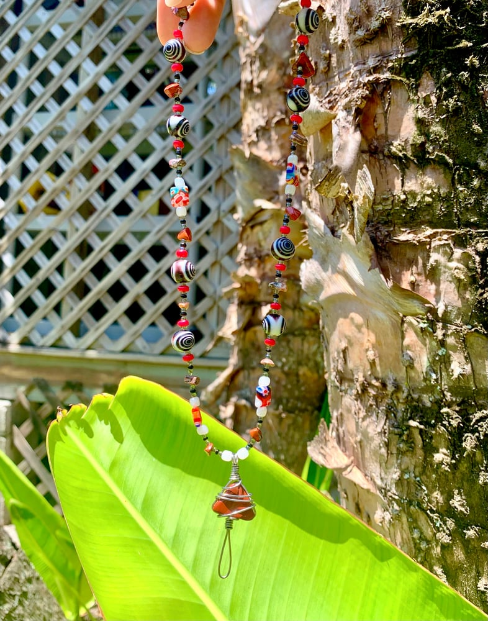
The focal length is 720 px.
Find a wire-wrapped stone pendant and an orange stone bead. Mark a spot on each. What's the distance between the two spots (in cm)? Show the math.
Wire-wrapped stone pendant: at (233, 510), depth: about 36.0 cm
Orange stone bead: at (236, 505), depth: about 36.1 cm
Difference in the image plane: about 0.3 cm
Depth difference = 36.1 - 36.0 = 0.1 cm
Total distance = sqrt(difference in the image plane^2 + depth difference^2) = sqrt(0.3^2 + 0.1^2) = 0.3 cm
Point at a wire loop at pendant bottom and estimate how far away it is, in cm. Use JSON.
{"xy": [223, 549], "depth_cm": 36.4}
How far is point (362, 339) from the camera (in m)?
0.404
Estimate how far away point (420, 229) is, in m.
0.370
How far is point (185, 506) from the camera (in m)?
0.379
